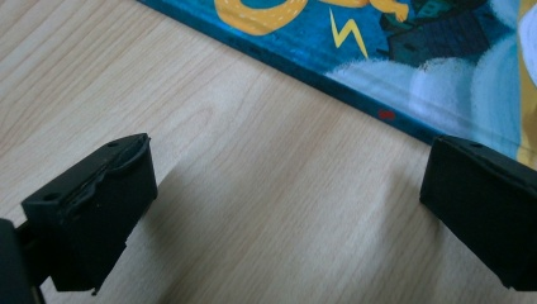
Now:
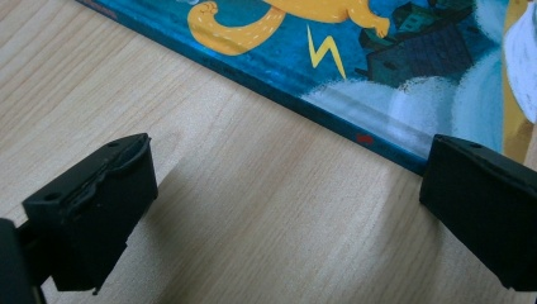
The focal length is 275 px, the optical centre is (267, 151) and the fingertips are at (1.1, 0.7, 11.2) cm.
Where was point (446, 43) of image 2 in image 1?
[463, 28]
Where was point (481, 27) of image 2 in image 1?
[497, 14]
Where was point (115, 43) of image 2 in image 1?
[146, 24]
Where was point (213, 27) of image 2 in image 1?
[239, 8]
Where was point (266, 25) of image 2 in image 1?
[290, 8]
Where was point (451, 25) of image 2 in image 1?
[468, 12]
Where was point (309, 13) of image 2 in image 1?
out of view
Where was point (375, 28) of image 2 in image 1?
[395, 13]
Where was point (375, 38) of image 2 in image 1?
[395, 22]
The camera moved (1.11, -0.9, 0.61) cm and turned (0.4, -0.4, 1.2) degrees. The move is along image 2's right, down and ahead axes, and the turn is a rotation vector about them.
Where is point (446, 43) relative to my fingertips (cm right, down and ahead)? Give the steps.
In image 1: (463, 28)
Lens distortion: small
Corrected for the turn = (463, 28) rotated by (-0.4, 0.4, -1.2) degrees = (463, 26)
Disparity in x = 463 − 446 = 17 px
Pixels from centre = 463 − 267 = 196 px
Depth = (focal length × move right − pixels from centre × move ahead) / disparity = (275 × 1.11 − 196 × 0.61) / 17 = (305.25 − 119.56) / 17 = 185.69 / 17 = 10.9 cm
Right of the camera = (x − centre x) × depth / focal length = (446 − 267) × 10.9 / 275 = 7.1 cm
Down from the camera = (y − centre y) × depth / focal length = (43 − 151) × 10.9 / 275 = -4.3 cm
From the fingertips = (right, down, depth) − fingertips = (7.1, -4.3, 10.9) − (1.1, 0.7, 11.2) = (6.0, -5.0, -0.3) cm
Would the fingertips close on that exact spot? no
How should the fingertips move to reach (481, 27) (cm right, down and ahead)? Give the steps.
In image 1: (497, 14)
Lens distortion: small, but the parallax is too slight for a reliable depth
Depth ≈ 12.1 cm
Right of the camera ≈ 9.6 cm
Down from the camera ≈ -5.5 cm
From the fingertips = (right, down, depth) − fingertips = (9.6, -5.5, 12.1) − (1.1, 0.7, 11.2) = (8.5, -6.2, 0.9) cm
Would the fingertips close on that exact spot? no
